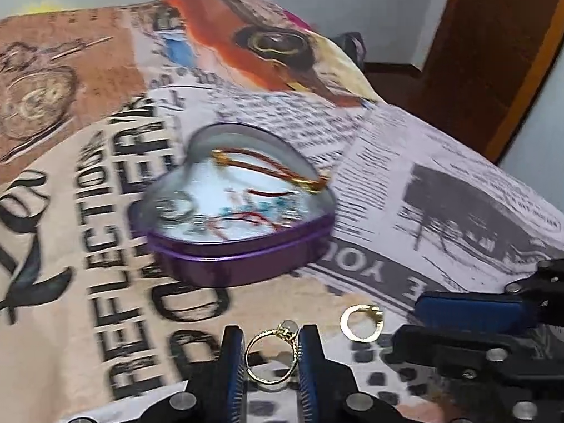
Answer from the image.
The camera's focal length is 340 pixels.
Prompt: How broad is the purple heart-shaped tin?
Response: The purple heart-shaped tin: about 8.9 cm.

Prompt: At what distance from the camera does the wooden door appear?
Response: I'd estimate 107.1 cm.

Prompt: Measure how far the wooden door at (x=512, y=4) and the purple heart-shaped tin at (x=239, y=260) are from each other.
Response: Best guess: 199.9 cm.

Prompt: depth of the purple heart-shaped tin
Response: That's 16.0 cm.

